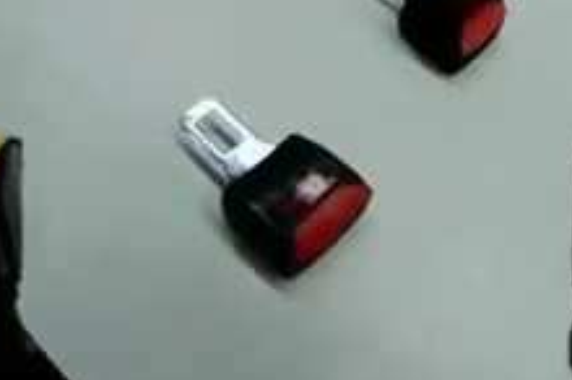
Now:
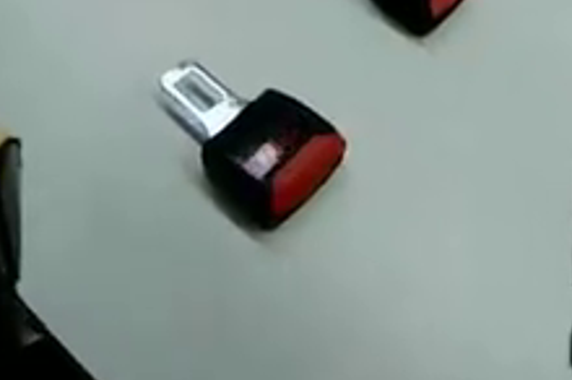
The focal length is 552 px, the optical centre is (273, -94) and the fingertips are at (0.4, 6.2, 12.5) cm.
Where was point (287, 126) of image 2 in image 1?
[311, 173]
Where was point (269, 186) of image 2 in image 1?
[290, 234]
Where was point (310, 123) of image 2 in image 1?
[335, 171]
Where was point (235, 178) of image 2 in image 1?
[256, 226]
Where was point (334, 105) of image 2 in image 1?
[360, 150]
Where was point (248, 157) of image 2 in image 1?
[270, 205]
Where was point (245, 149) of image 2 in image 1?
[267, 196]
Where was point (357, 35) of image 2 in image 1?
[385, 72]
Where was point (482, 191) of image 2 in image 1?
[509, 236]
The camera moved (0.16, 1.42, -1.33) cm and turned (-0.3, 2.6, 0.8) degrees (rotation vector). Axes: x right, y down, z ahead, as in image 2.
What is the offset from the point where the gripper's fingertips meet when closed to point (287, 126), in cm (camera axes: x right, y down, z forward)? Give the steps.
Match in image 1: (311, 173)
Lens distortion: too large to triangulate
Depth by eye: about 22.0 cm
Right of the camera: about 0.6 cm
Down from the camera: about 9.3 cm
From the fingertips = (right, down, depth) - fingertips = (0.6, 9.3, 22.0) - (0.4, 6.2, 12.5) = (0.2, 3.1, 9.5) cm
Between the fingers? no
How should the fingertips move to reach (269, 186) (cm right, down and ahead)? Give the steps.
Match in image 1: (290, 234)
Lens distortion: too large to triangulate
Depth by eye: about 20.0 cm
Right of the camera: about -0.2 cm
Down from the camera: about 11.1 cm
From the fingertips = (right, down, depth) - fingertips = (-0.2, 11.1, 20.0) - (0.4, 6.2, 12.5) = (-0.6, 4.9, 7.5) cm
Between the fingers? no
